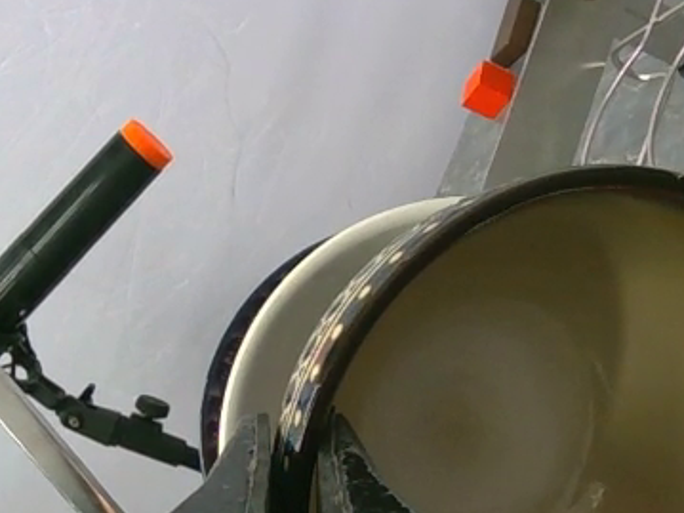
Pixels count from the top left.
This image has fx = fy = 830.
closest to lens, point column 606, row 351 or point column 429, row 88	point column 606, row 351
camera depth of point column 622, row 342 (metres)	0.173
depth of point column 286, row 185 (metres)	0.702
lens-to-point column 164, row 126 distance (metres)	0.679
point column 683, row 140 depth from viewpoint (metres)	0.343
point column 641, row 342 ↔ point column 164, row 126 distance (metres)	0.561
